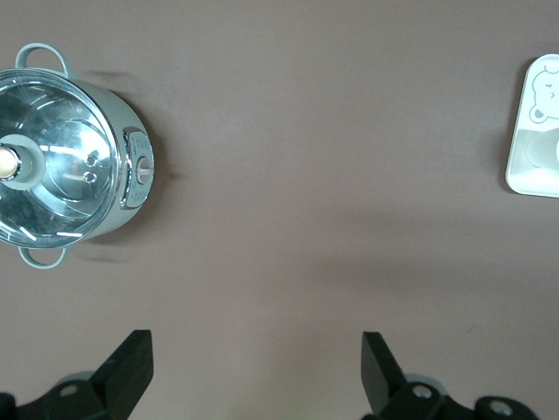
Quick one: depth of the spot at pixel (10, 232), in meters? 0.502
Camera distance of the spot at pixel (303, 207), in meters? 0.613
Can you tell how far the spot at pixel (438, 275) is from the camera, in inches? 24.6
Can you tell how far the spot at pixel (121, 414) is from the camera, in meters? 0.119
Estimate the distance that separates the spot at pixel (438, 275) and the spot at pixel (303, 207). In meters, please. 0.268
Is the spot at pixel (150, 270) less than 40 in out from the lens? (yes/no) Yes.
